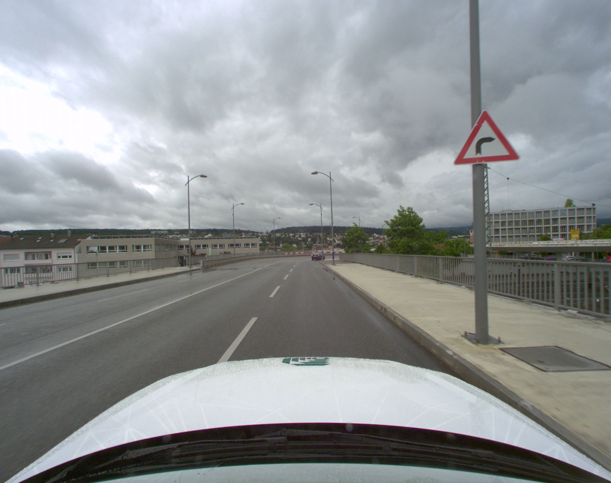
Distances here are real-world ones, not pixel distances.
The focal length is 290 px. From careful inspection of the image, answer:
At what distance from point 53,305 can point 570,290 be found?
13726 millimetres

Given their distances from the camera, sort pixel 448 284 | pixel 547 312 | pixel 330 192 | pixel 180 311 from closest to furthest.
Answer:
pixel 547 312
pixel 180 311
pixel 448 284
pixel 330 192

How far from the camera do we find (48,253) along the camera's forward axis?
59.4m

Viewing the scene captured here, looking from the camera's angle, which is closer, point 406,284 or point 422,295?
point 422,295

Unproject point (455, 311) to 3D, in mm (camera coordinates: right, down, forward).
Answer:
(3074, 1422, 5887)

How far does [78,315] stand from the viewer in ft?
23.6

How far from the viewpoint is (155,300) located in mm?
8887

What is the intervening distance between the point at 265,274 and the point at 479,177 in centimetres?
1684

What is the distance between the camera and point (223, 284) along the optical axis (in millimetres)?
13074

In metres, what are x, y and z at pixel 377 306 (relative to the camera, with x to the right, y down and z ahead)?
(1.88, 1.69, 7.47)

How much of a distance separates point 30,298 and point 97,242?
6017 cm

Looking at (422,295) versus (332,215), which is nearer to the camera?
(422,295)

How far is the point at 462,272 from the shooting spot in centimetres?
905

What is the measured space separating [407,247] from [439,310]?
22574 mm

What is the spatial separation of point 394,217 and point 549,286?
2418 centimetres

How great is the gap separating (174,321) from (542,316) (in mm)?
7192

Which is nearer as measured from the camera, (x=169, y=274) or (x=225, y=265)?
(x=169, y=274)

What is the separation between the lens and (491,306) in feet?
20.3

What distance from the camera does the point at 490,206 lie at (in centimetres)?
2078

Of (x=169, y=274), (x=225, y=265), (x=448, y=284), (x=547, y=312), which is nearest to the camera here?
(x=547, y=312)

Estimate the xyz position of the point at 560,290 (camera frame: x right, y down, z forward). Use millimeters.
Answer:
(4951, 944, 5610)

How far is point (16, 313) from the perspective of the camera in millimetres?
7881

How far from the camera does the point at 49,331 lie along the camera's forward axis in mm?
5575
